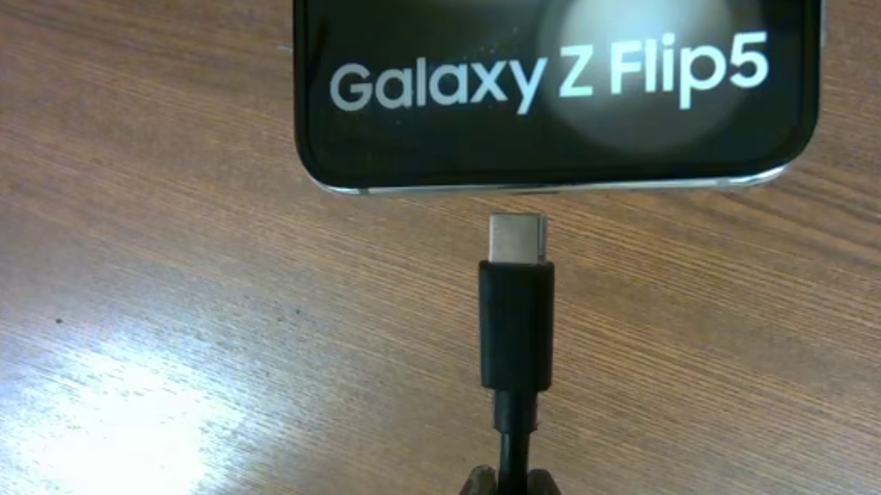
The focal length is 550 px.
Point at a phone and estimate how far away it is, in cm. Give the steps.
Position in the image: (558, 73)
Edges: (295, 91), (820, 91)
Apparent span = 820 - 295 = 525 px
True span ≈ 6.8 cm
Distance = focal length * true span / apparent span = 550 * 6.8 / 525 = 7.1 cm
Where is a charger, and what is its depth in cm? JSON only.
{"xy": [516, 329], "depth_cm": 8.3}
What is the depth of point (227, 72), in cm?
30.7
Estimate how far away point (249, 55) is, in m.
0.305
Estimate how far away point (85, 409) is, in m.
0.319
